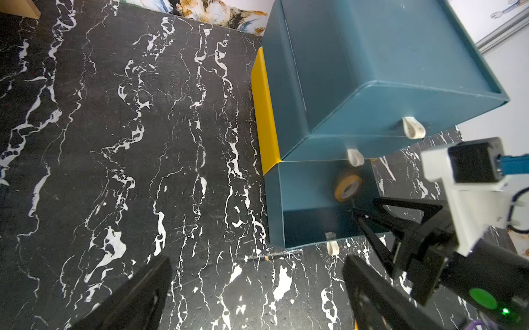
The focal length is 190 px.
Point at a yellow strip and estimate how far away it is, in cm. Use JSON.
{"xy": [269, 147], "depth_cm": 28.2}
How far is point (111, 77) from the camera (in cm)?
30.2
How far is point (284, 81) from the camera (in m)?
0.233
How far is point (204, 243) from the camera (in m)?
0.264
